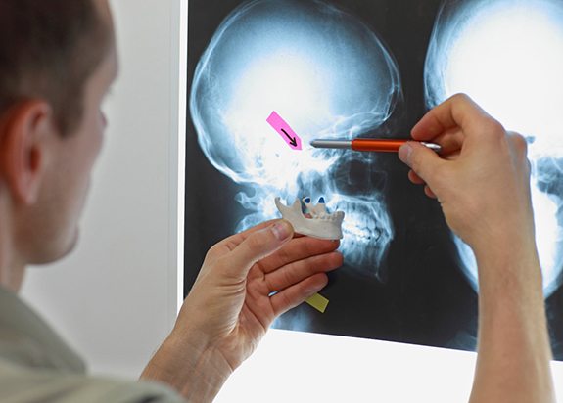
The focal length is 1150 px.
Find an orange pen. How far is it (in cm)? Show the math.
Position in the image: (369, 145)
Endpoints: (310, 143), (441, 147)
Size in pixels = sqrt((441 - 310)**2 + (147 - 143)**2) = 131 px
Real size ~ 12.2 cm
Depth = focal length * real size / size in pixels = 1150 * 12.2 / 131 = 107.1 cm
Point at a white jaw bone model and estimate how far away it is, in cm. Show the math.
Position in the image: (315, 221)
Endpoints: (276, 205), (341, 229)
Size in pixels = sqrt((341 - 276)**2 + (229 - 205)**2) = 69 px
Real size ~ 6.8 cm
Depth = focal length * real size / size in pixels = 1150 * 6.8 / 69 = 113.3 cm
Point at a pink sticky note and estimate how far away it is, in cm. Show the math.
Position in the image: (284, 131)
Endpoints: (270, 114), (301, 149)
Size in pixels = sqrt((301 - 270)**2 + (149 - 114)**2) = 47 px
Real size ~ 4.6 cm
Depth = focal length * real size / size in pixels = 1150 * 4.6 / 47 = 112.6 cm
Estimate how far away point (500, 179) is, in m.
0.929
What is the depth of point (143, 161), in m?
1.248
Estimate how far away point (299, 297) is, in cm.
115.2
